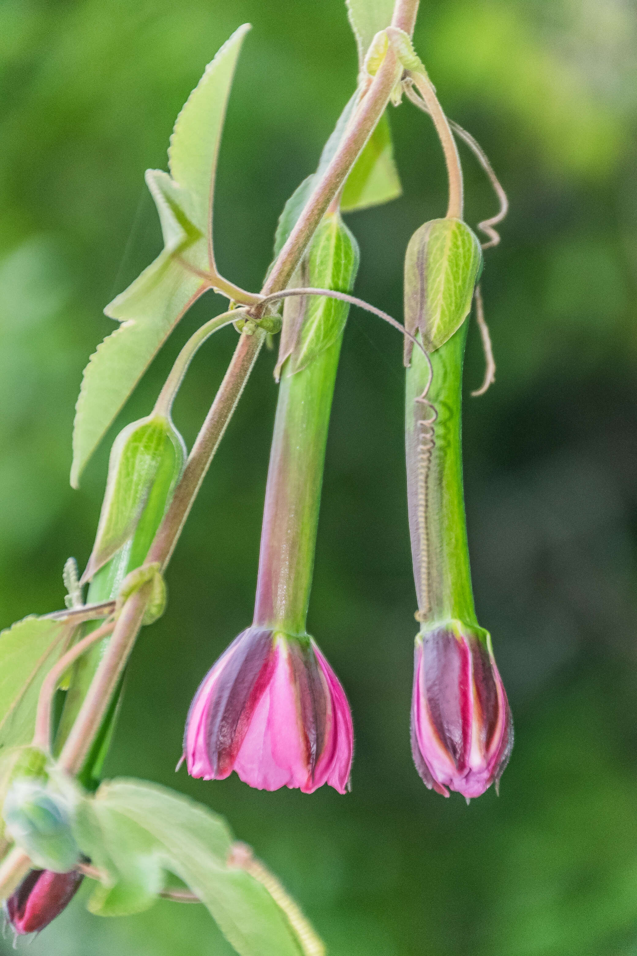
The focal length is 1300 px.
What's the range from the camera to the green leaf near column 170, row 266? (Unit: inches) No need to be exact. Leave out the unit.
9
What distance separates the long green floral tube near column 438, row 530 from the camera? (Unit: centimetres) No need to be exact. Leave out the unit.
26
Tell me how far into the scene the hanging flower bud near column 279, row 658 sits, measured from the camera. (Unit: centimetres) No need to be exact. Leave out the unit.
25
